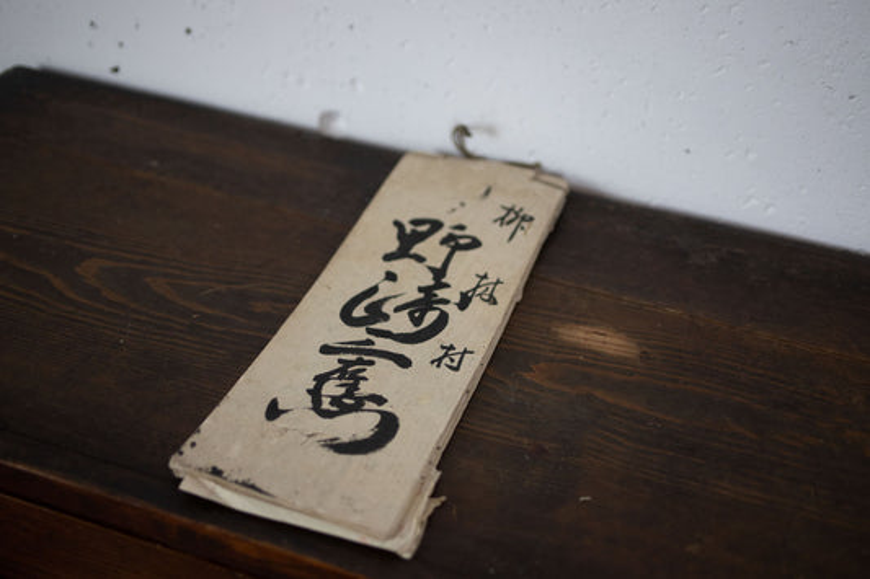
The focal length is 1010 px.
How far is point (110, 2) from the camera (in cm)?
81.7
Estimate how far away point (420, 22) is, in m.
0.74
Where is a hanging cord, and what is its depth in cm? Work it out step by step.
Position in the image: (467, 154)
Endpoints: (452, 136), (539, 170)
Size in the image = sqrt((539 - 452)^2 + (170 - 136)^2) = 93 px
True size: about 7.2 cm
Distance from the camera = focal length * true size / size in the image = 1010 * 7.2 / 93 = 78.2 cm
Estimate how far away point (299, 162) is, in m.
0.79
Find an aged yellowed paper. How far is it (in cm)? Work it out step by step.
Position in the image: (379, 356)
Endpoints: (265, 516), (516, 167)
Size in the image = sqrt((516 - 265)^2 + (516 - 167)^2) = 430 px
True size: about 26.4 cm
Distance from the camera = focal length * true size / size in the image = 1010 * 26.4 / 430 = 62.0 cm
